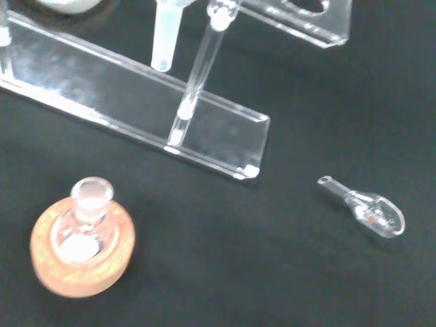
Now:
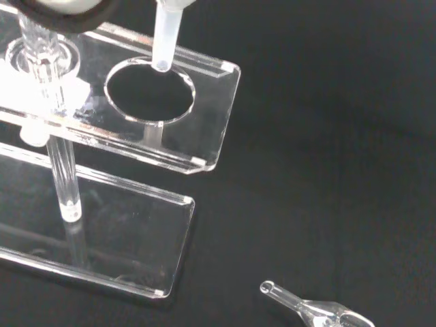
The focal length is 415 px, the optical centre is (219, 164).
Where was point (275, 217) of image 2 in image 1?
[326, 139]
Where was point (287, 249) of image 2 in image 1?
[336, 160]
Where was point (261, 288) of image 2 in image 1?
[319, 181]
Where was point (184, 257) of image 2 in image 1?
[263, 154]
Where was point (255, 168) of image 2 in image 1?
[309, 104]
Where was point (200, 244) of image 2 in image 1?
[274, 148]
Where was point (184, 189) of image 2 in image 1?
[259, 110]
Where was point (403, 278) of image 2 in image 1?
[419, 191]
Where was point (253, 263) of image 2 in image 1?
[312, 166]
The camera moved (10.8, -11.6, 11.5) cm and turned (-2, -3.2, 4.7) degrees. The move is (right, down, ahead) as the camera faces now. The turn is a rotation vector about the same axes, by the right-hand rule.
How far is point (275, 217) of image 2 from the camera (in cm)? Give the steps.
In image 1: (326, 139)
Lens distortion: small
Corrected for the turn = (326, 139) rotated by (2, 3.2, -4.7) degrees = (348, 114)
Parallax in y = 114 - 217 = -103 px
Pixels from centre = 114 - 164 = -50 px
Depth = (focal length × move down - pixels from centre × move ahead) / parallax = (415 × (-11.6) - (-50) × 11.5) / (-103) = (-4814 - (-575)) / (-103) = -4239 / (-103) = 41.2 cm
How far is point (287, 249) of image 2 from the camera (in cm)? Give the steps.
In image 1: (336, 160)
Lens distortion: small
Corrected for the turn = (336, 160) rotated by (2, 3.2, -4.7) degrees = (360, 135)
Parallax in y = 135 - 249 = -114 px
Pixels from centre = 135 - 164 = -29 px
Depth = (focal length × move down - pixels from centre × move ahead) / parallax = (415 × (-11.6) - (-29) × 11.5) / (-114) = (-4814 - (-333.5)) / (-114) = -4480.5 / (-114) = 39.3 cm
